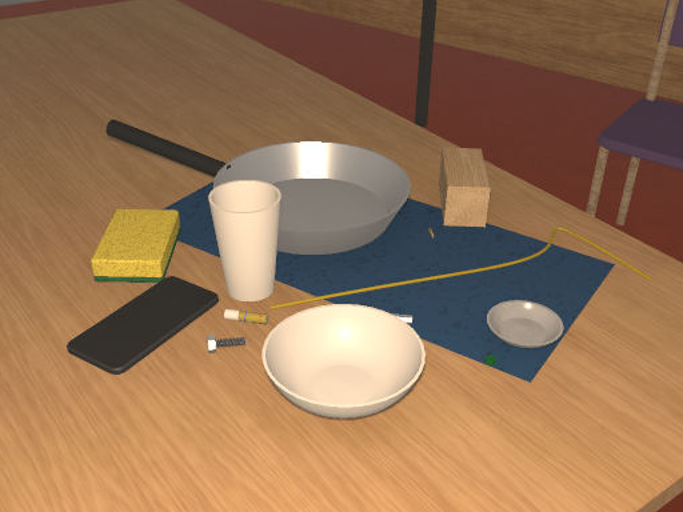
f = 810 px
What's the depth of the cup seen at [247, 236] in this frame?
Answer:
31.7 inches
How much distance separates the camera from the battery seen at [246, 316]?
Answer:
32.3 inches
Tell me how far into the scene the spot at [395, 346] sits, measured from the camera.
Answer:
29.8 inches
Please give distance of the phone seen at [142, 324] from the battery seen at [246, 316].
Answer:
4.0 inches
distance camera the phone seen at [142, 324]
Answer:
31.8 inches
Which is the closer of the two, the spot at [543, 280] or the spot at [290, 198]?
Answer:
the spot at [543, 280]
Find the distance between the spot at [276, 156] and the camera.
Answer:
42.5 inches
